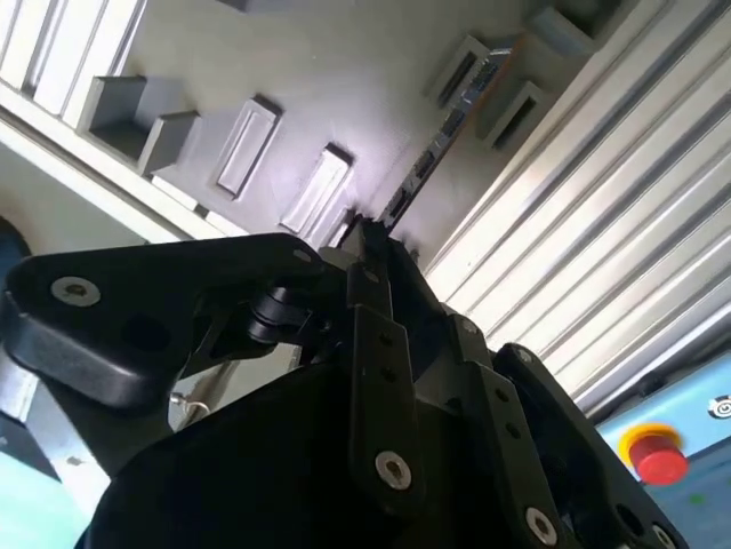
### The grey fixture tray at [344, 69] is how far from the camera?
Somewhere near 23.7 centimetres.

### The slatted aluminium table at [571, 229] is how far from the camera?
Somewhere near 26.7 centimetres.

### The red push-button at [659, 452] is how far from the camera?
Somewhere near 26.5 centimetres.

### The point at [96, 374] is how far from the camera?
Somewhere near 6.4 centimetres.

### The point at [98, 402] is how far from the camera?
Somewhere near 6.6 centimetres.

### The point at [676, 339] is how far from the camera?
Somewhere near 28.8 centimetres.

